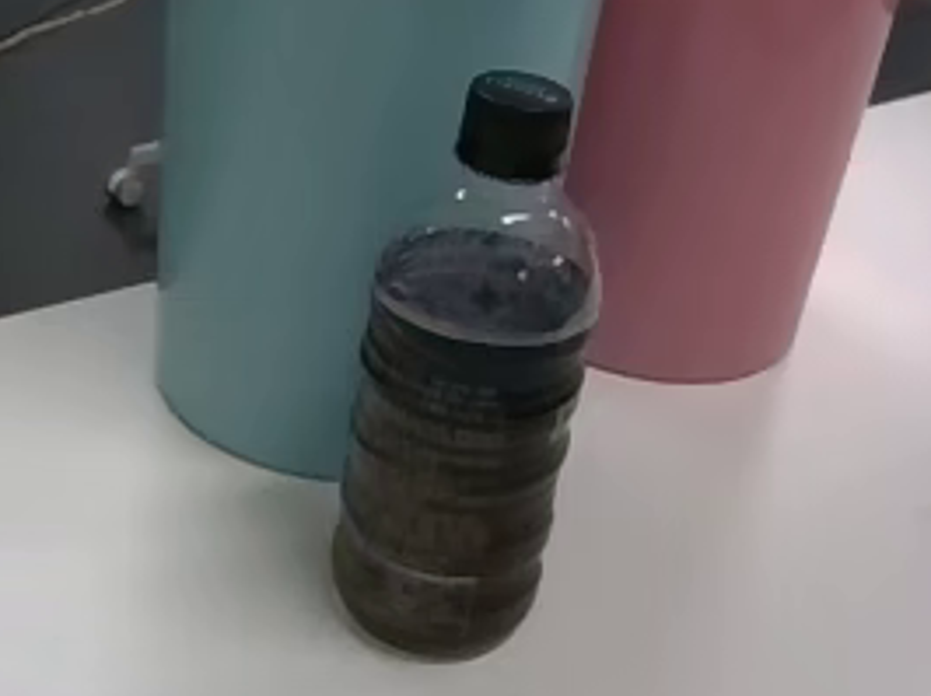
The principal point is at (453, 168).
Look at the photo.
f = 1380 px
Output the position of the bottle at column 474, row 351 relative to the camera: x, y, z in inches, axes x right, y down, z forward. [0.2, 2.0, 15.1]
